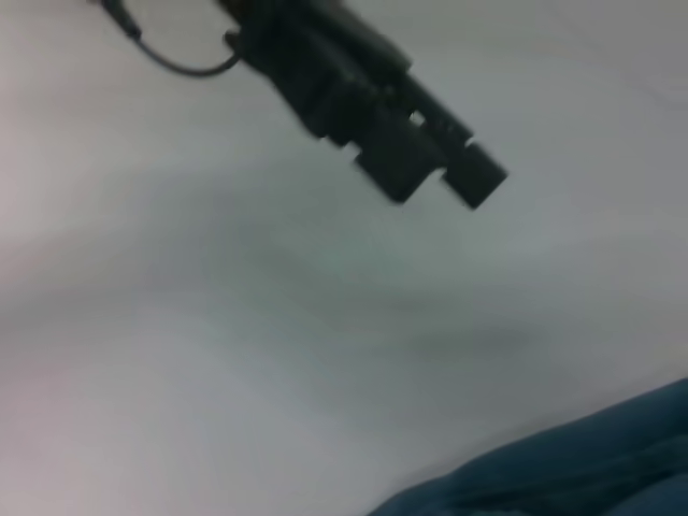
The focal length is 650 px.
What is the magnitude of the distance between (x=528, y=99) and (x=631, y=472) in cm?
32.9

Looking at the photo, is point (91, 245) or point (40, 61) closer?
point (91, 245)

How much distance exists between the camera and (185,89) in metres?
0.493

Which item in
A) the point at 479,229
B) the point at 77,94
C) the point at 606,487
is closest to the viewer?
the point at 606,487

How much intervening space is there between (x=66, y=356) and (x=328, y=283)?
0.422ft

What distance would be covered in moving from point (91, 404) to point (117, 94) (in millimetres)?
276

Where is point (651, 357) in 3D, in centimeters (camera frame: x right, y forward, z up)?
(14.7, 32.1, -4.7)

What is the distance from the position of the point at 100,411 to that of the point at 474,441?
157 millimetres

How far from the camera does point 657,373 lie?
0.314 metres

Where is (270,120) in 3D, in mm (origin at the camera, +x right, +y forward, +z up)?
(-57, 464, 100)

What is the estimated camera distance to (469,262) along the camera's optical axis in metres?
0.360

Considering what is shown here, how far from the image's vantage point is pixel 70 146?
41.7 cm

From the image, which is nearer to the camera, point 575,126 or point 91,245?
point 91,245

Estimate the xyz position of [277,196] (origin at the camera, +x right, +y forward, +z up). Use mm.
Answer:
(-44, 395, 39)

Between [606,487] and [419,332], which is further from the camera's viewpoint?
[419,332]

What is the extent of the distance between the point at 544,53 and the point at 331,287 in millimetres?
366

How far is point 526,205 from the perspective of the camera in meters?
0.402

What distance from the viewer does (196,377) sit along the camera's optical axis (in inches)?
11.45

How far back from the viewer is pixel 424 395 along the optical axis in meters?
0.293

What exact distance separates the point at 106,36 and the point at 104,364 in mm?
362

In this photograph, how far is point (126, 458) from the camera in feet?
0.850

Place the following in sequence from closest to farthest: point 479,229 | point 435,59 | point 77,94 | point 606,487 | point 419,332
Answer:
point 606,487 → point 419,332 → point 479,229 → point 77,94 → point 435,59

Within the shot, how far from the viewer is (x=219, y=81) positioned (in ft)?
1.650
